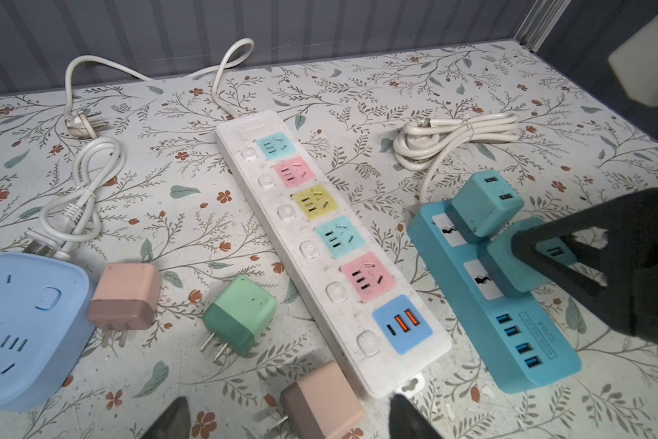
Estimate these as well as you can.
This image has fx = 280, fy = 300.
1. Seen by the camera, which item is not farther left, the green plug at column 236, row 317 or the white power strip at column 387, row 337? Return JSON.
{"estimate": "the white power strip"}
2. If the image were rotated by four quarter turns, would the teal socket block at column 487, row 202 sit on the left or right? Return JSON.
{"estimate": "right"}
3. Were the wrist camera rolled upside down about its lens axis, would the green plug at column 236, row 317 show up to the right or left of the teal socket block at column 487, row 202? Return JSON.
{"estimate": "right"}
